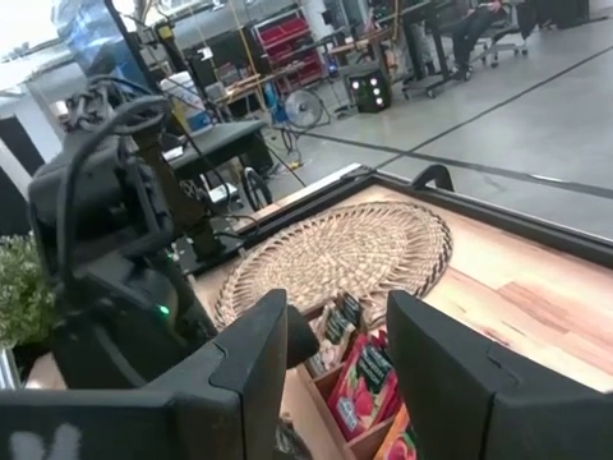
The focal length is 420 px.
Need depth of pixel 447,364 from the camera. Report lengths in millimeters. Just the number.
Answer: 72
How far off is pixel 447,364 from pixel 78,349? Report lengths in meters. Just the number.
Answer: 0.197
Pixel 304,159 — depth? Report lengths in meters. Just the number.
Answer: 4.415
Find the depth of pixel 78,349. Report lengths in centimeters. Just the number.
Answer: 20.6
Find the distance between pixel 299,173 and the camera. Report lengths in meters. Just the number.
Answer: 4.000
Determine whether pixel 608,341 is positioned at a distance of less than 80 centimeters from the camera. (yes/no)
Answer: yes
